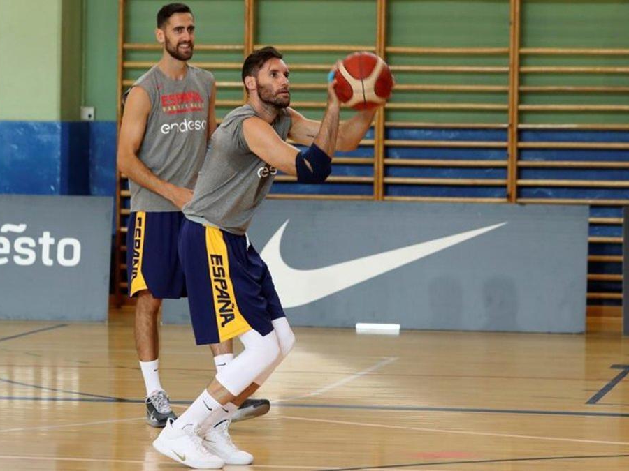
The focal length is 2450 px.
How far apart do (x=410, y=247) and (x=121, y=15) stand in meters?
4.66

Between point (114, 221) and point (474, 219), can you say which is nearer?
point (474, 219)

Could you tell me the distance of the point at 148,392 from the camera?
995 cm

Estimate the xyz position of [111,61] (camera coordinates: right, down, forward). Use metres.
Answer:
(-1.74, -1.50, 20.98)

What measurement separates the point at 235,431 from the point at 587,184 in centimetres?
1082

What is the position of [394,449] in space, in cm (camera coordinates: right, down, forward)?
(29, 77, 874)

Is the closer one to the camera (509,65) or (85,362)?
(85,362)

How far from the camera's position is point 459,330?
665 inches

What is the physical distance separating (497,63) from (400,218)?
135 inches

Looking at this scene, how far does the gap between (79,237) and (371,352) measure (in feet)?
12.1

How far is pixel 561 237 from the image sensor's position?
1692 centimetres

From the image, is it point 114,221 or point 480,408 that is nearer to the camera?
point 480,408

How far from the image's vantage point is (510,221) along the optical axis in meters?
17.0

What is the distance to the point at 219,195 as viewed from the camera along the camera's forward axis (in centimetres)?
853

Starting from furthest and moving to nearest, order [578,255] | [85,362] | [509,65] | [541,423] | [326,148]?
[509,65], [578,255], [85,362], [541,423], [326,148]

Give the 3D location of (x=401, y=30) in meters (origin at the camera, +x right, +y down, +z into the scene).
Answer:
(0.72, -1.71, 20.39)

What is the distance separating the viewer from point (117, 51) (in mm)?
20891

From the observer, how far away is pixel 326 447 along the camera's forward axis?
28.8 feet

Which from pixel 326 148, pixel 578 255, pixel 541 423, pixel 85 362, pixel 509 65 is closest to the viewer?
pixel 326 148

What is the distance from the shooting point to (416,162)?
20.3m

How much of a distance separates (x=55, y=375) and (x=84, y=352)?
1.86 metres

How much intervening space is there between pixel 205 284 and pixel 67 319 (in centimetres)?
910

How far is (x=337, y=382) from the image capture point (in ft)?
40.2
